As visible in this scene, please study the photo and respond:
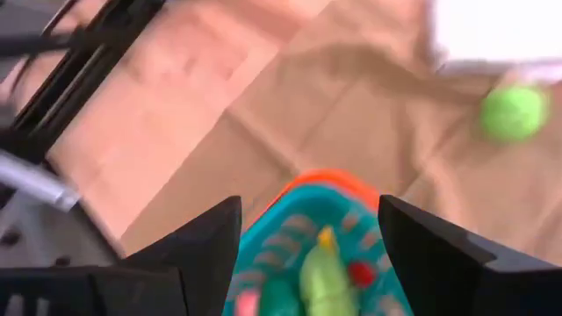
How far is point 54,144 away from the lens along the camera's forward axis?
45.1 centimetres

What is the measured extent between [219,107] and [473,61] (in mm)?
295

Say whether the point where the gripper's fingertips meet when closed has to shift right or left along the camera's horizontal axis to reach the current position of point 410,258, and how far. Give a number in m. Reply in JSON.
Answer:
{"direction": "right", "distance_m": 0.026}

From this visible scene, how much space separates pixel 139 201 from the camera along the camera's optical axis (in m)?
0.388

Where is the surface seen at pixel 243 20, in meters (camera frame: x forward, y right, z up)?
(0.394, -0.058, 0.190)

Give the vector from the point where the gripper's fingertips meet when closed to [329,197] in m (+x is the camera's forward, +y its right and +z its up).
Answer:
(0.126, 0.026, -0.014)

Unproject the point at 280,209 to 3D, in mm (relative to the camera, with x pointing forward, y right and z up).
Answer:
(234, -4, -42)

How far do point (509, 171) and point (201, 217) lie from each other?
0.312 metres

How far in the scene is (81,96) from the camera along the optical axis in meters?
0.444

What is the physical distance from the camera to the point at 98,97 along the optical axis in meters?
0.441

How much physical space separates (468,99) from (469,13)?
0.290ft

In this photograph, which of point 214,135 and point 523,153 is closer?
point 523,153

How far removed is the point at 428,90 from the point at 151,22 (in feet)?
1.348

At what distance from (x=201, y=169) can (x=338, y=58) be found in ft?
0.724

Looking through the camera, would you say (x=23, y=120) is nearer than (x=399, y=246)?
No

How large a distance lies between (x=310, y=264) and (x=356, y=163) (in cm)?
12.0

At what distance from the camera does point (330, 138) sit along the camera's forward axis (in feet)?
1.087

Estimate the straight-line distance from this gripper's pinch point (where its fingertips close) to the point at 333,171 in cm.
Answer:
21.4

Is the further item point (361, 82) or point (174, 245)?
point (361, 82)

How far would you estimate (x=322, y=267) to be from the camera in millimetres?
270

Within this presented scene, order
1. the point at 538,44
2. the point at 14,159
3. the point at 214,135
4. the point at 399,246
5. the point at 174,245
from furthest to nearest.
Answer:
the point at 14,159, the point at 214,135, the point at 538,44, the point at 399,246, the point at 174,245

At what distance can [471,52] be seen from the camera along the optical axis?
0.913ft

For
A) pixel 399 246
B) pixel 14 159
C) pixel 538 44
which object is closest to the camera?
pixel 399 246

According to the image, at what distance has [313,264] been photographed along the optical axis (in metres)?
0.272

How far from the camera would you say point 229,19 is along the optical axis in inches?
15.75

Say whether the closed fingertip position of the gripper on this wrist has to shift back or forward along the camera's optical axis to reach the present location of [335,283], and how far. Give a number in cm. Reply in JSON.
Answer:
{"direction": "forward", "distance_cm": 15.5}

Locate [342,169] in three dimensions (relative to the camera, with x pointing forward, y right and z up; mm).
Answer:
(321, 65, -13)
